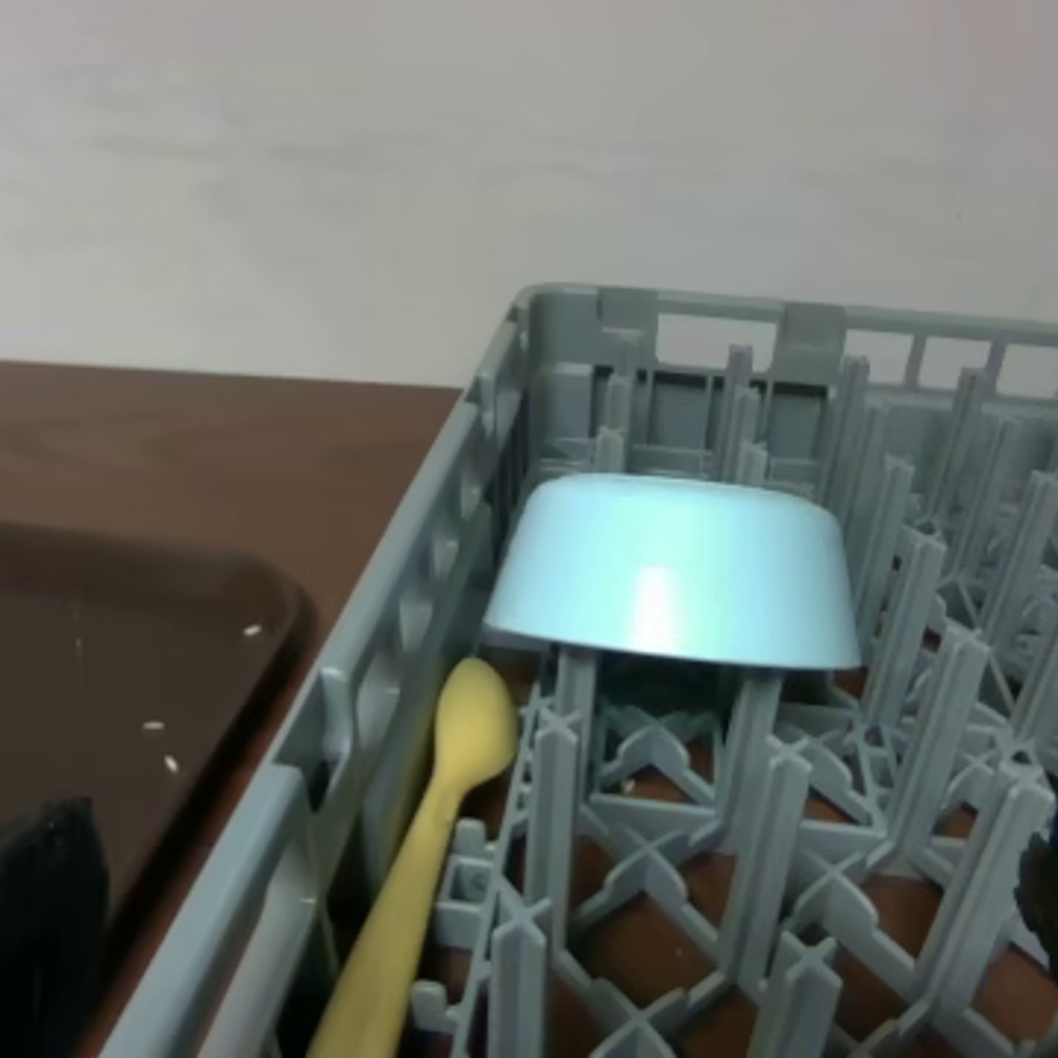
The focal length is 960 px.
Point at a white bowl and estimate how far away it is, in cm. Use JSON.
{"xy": [665, 568], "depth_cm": 25.4}
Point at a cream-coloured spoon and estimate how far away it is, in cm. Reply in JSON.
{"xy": [477, 718], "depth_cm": 30.2}
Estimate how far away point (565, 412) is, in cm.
49.5
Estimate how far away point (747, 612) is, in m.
0.252
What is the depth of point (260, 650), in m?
0.379
